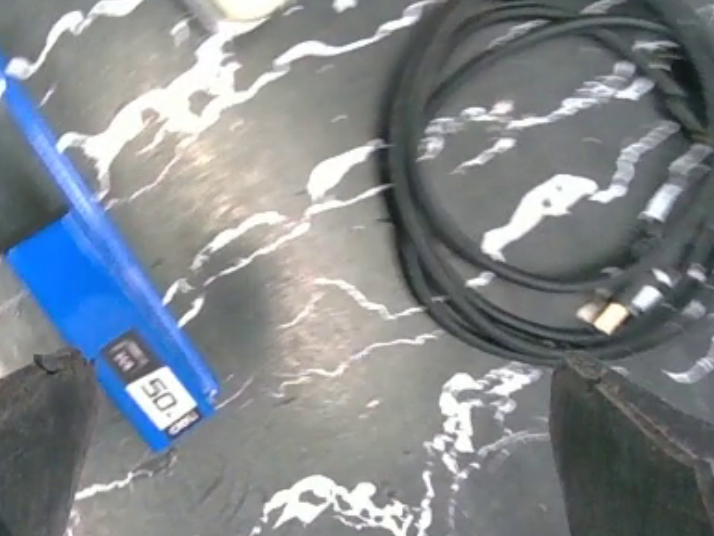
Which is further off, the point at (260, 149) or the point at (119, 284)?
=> point at (260, 149)
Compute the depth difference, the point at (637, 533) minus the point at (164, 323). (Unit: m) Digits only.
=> -0.163
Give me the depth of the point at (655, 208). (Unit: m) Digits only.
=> 0.336
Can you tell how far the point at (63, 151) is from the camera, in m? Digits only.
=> 0.276
